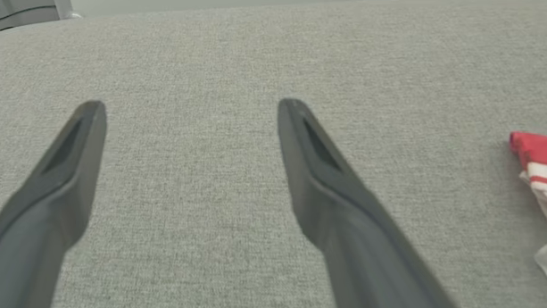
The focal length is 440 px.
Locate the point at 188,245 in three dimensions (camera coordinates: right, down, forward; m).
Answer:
(-0.042, 0.046, 0.222)

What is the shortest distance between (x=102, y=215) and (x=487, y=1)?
0.388 m

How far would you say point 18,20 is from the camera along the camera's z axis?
1.181 metres

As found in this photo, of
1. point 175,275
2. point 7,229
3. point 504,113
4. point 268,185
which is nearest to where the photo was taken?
point 7,229

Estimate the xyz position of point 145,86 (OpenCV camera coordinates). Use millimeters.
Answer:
(-95, -50, 313)

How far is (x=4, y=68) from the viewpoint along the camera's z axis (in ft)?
1.133

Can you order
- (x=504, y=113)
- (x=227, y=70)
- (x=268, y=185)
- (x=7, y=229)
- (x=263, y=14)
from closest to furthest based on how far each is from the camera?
(x=7, y=229) < (x=268, y=185) < (x=504, y=113) < (x=227, y=70) < (x=263, y=14)

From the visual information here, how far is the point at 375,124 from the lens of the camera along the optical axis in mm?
282

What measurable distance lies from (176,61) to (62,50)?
119mm

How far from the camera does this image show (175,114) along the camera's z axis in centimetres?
28.9

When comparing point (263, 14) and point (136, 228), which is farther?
point (263, 14)

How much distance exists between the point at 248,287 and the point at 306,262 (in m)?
0.029

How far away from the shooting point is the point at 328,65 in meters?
0.329

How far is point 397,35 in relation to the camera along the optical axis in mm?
362

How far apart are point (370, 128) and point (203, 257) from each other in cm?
12.9

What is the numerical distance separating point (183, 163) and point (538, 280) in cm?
17.3

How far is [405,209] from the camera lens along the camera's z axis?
0.787 feet

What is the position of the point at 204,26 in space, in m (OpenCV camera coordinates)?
(-0.061, -0.118, 0.390)

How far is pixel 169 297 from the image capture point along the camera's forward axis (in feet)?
0.672

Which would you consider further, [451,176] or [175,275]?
[451,176]

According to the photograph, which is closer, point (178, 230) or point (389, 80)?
point (178, 230)

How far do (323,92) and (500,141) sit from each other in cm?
10.1

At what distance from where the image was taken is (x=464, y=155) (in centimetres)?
26.5
